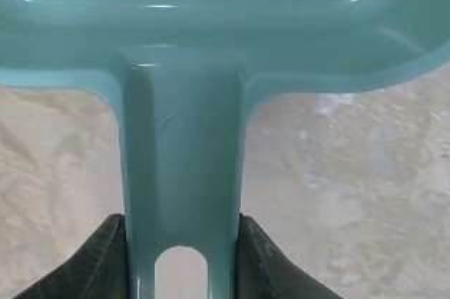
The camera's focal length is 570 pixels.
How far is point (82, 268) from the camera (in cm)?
10.3
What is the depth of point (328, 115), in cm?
18.9
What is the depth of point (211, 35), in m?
0.122
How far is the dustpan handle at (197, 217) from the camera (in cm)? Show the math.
Real size ≈ 2.4 cm
Endpoints: (127, 221), (237, 216)
Size in pixels = sqrt((237 - 127)^2 + (221 - 216)^2) = 110 px
Distance = focal length * real size / size in pixels = 570 * 2.4 / 110 = 12.4 cm
